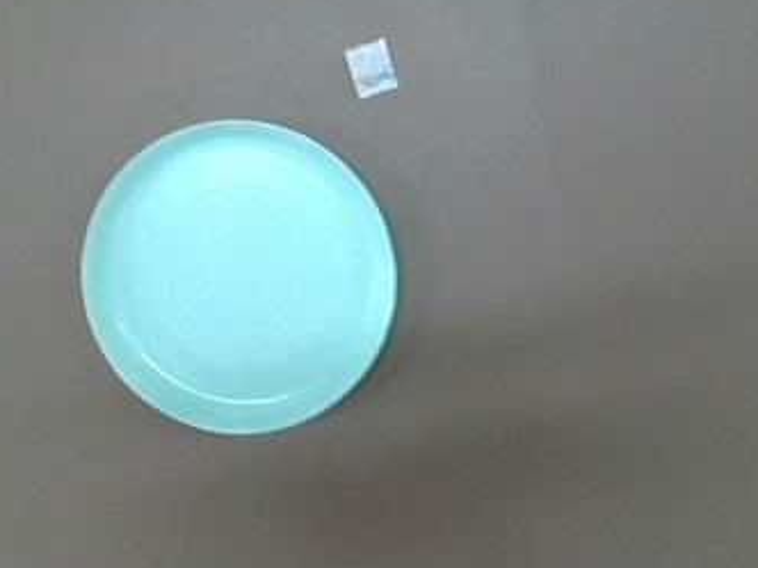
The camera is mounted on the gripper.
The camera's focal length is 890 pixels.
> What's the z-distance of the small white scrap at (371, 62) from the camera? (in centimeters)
51.3 centimeters
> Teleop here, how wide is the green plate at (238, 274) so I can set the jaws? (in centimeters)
18.7 centimeters
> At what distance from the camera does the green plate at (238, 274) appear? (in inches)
20.9 inches
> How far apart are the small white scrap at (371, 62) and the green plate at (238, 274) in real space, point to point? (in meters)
0.147 meters
